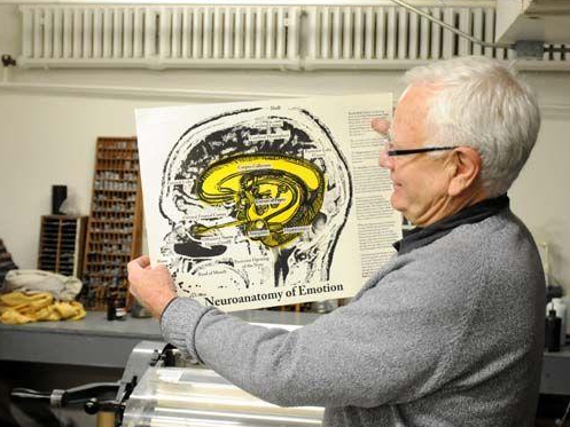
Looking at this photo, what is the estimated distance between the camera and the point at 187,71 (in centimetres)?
368

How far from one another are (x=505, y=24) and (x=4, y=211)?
2992 millimetres

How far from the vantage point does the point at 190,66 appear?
3.64 m

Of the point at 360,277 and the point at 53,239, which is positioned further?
the point at 53,239

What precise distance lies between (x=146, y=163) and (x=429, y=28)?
247 cm

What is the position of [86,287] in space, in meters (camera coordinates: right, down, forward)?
(-1.10, 0.41, 3.53)

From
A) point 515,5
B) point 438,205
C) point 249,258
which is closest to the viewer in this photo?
point 438,205

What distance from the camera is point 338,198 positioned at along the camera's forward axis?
1.47m

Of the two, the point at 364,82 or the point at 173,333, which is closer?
the point at 173,333

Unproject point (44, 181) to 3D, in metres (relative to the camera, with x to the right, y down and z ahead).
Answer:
(-1.44, -0.19, 3.80)

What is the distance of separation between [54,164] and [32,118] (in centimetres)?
31

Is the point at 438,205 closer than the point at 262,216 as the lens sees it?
Yes

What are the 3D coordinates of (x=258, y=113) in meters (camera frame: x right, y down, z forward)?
(-0.06, -0.23, 1.45)

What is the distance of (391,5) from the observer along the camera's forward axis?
3.42 m

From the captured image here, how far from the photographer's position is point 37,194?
381 centimetres

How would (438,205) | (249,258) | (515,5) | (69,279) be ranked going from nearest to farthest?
(438,205) → (249,258) → (515,5) → (69,279)

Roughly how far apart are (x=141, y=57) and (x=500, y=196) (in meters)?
3.02

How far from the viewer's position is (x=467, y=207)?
0.96 meters

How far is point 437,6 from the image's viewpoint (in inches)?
132

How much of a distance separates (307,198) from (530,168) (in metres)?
2.41

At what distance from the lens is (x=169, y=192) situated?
4.59ft

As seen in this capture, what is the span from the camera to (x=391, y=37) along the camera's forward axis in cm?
344

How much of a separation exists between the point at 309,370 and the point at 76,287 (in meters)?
2.77
